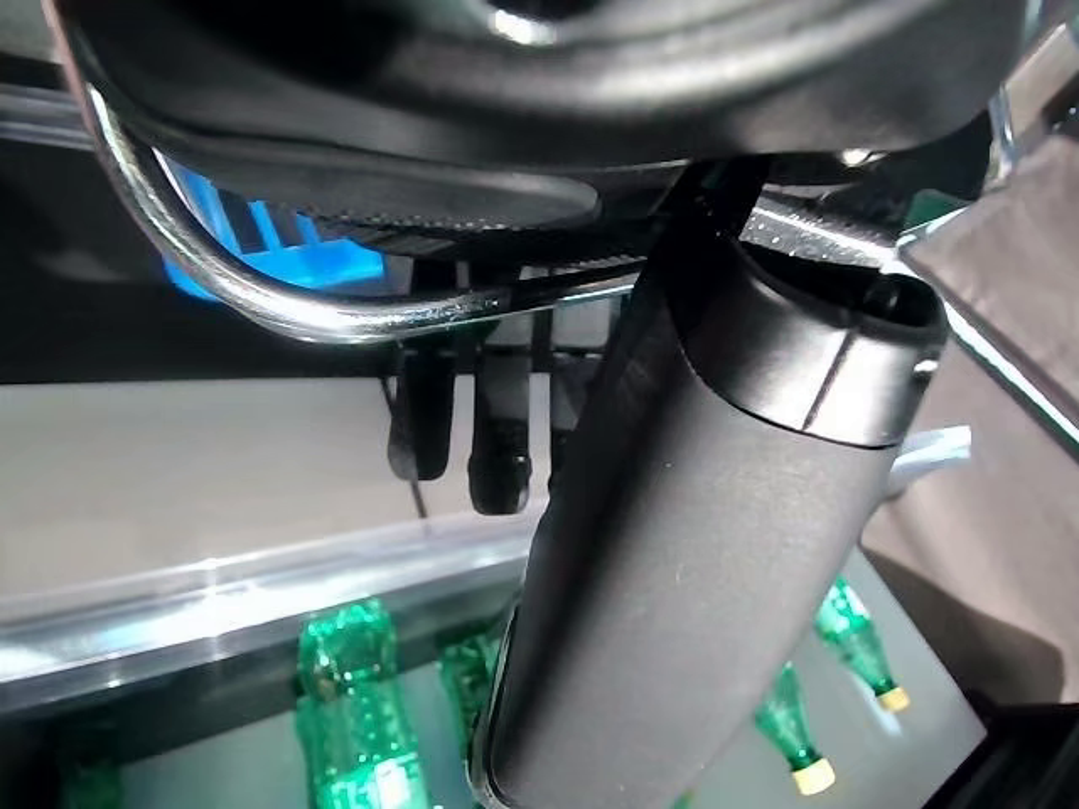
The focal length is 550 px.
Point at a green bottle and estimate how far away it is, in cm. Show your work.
Position in the image: (354, 728)
Edges: (297, 724), (402, 703)
Size in pixels = sqrt((402 - 297)^2 + (724 - 703)^2) = 107 px
Real size: about 6.4 cm
Depth = focal length * real size / size in pixels = 550 * 6.4 / 107 = 32.9 cm
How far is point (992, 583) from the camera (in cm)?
96.3
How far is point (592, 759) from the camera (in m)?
0.085
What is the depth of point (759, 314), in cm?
6.1
